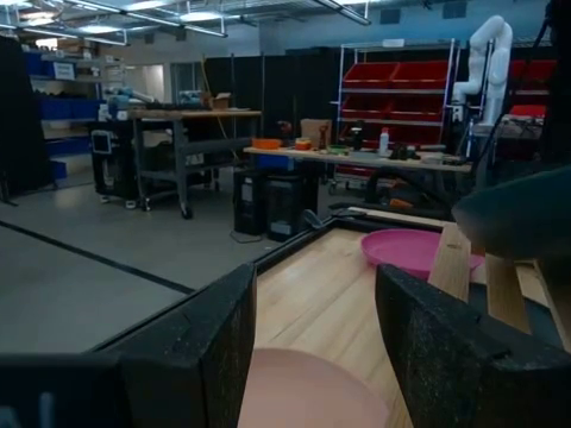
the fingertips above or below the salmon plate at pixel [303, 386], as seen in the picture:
above
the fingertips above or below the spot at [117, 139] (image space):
below
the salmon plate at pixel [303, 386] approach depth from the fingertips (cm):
18.3
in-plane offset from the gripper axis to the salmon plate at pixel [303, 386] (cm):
right: 0.4, then down: 21.2
